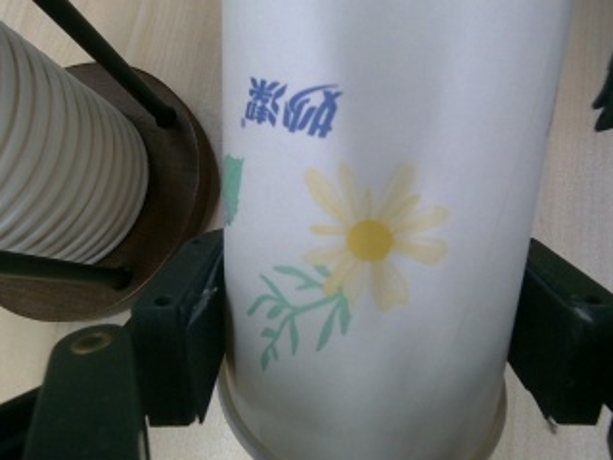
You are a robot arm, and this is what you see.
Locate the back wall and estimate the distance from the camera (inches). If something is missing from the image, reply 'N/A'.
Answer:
N/A
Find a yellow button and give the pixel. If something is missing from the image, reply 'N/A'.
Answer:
N/A
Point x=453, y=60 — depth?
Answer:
Maybe 1.7 inches.
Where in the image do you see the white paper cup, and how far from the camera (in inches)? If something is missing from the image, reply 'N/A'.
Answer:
x=372, y=230, 1.9 inches
